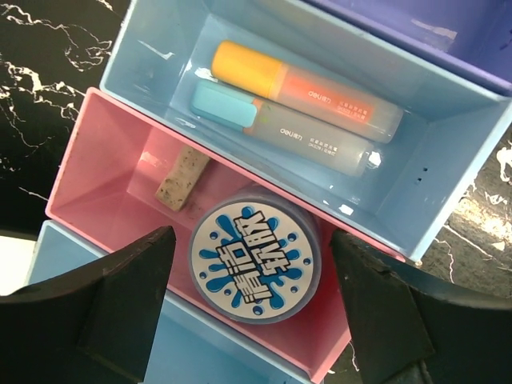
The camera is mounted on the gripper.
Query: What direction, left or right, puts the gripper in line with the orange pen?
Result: Right.
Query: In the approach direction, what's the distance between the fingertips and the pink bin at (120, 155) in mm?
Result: 68 mm.
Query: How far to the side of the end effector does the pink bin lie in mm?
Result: Left by 87 mm.
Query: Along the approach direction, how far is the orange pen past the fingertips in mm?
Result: 82 mm.
